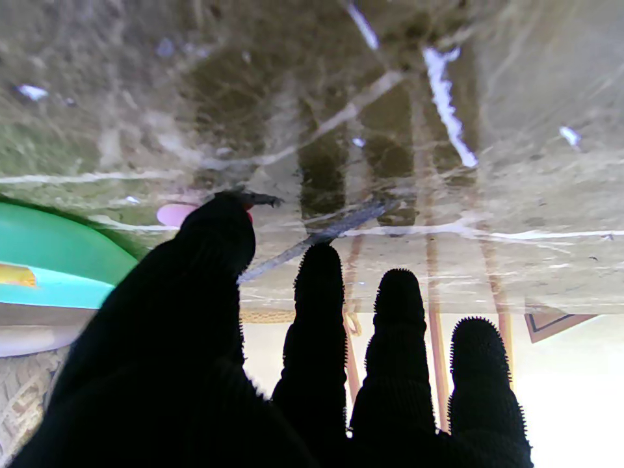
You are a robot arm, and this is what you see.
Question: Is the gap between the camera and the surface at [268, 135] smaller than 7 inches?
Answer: Yes

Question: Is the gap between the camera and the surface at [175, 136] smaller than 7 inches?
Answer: Yes

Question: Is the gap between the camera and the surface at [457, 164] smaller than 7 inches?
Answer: Yes

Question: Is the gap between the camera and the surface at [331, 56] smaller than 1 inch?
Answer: No

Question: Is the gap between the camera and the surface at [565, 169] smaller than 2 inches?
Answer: No

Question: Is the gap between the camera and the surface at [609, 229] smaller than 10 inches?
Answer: Yes

